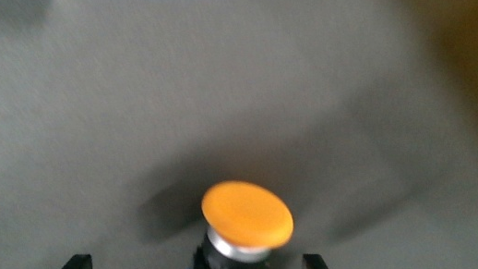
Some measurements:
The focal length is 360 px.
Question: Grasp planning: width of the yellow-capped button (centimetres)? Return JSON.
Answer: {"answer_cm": 3.7}

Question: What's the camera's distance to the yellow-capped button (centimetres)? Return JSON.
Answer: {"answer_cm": 14.7}

